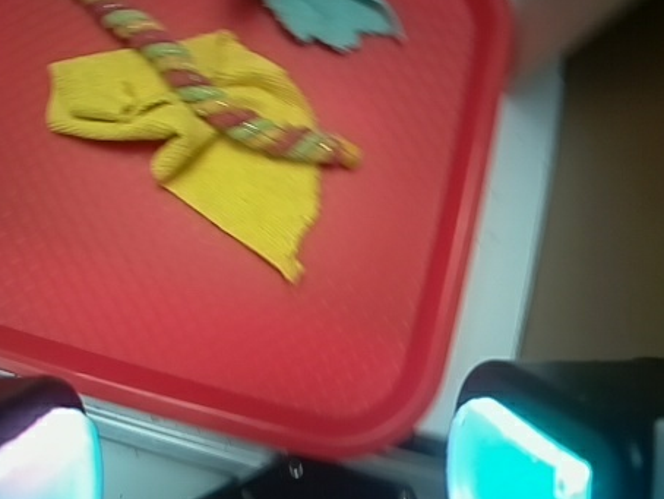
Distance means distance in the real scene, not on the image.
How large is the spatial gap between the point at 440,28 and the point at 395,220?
0.115 metres

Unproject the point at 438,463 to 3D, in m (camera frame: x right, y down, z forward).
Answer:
(0.057, 0.114, 0.268)

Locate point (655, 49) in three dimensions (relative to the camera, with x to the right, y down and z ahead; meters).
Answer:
(0.151, -0.092, 0.228)

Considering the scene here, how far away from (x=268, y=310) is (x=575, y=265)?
156 millimetres

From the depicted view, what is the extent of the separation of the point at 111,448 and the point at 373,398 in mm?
141

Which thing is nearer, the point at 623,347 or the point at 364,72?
the point at 623,347

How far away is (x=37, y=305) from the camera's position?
0.233 metres

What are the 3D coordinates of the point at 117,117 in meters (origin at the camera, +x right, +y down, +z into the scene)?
(-0.107, -0.066, 0.228)

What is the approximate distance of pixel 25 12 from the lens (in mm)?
240

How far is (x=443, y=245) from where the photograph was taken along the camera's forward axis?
0.873 feet

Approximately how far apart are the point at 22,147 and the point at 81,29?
7.3 cm

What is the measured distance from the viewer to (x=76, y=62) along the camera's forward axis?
231mm

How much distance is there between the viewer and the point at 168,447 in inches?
9.64

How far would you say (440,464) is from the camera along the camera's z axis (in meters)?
0.268

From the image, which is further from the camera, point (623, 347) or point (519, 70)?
point (519, 70)

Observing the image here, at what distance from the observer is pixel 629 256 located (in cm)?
22.2

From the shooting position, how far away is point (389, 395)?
0.854 feet

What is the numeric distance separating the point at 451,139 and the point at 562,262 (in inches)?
3.41

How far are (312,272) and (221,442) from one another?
101 mm

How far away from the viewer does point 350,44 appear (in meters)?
0.267
